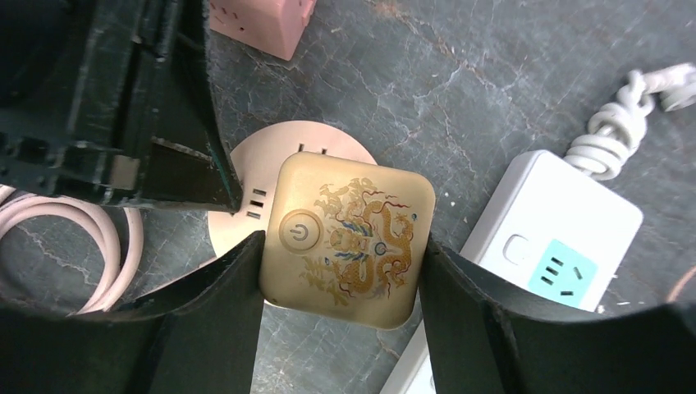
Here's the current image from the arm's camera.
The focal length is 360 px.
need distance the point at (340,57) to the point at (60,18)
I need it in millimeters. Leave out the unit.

163

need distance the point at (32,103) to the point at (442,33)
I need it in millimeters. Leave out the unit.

222

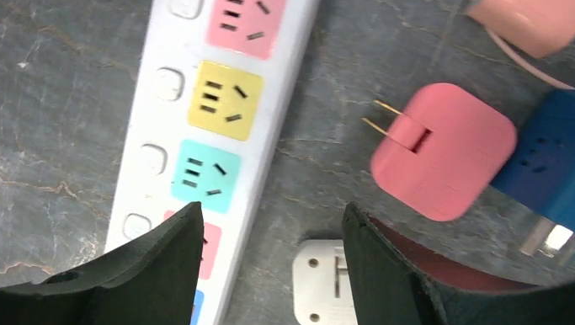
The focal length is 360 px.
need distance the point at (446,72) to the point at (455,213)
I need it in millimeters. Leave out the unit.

76

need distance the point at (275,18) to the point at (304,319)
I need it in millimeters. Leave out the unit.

171

